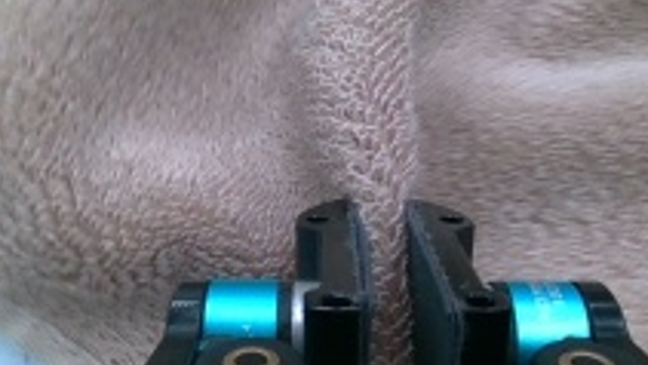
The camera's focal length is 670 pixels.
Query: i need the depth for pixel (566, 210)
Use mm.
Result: ~118 mm.
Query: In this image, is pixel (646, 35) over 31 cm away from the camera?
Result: Nope.
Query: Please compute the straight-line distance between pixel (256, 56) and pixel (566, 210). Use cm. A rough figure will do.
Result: ~7 cm.
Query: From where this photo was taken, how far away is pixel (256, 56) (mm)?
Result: ~140 mm.
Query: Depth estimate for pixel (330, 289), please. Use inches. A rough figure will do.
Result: ~3 in.
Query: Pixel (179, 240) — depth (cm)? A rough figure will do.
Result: ~11 cm.
